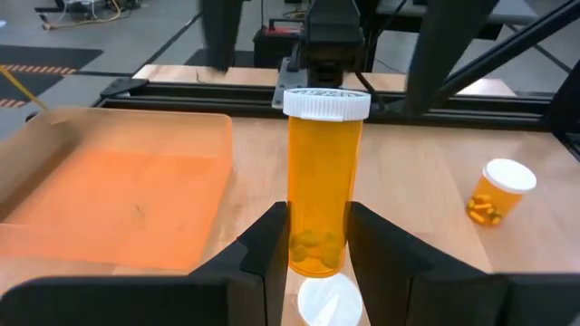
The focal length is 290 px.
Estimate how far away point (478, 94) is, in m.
0.513
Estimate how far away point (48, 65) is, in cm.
252.4
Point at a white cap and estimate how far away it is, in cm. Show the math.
Position in the image: (323, 104)
Opposite edges: (284, 102), (369, 107)
Size in pixels = sqrt((369 - 284)**2 + (107 - 102)**2) = 85 px
Real size ~ 2.4 cm
Depth = focal length * real size / size in pixels = 290 * 2.4 / 85 = 8.2 cm
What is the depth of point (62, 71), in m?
2.452
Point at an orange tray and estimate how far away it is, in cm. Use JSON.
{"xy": [113, 173], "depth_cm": 38.6}
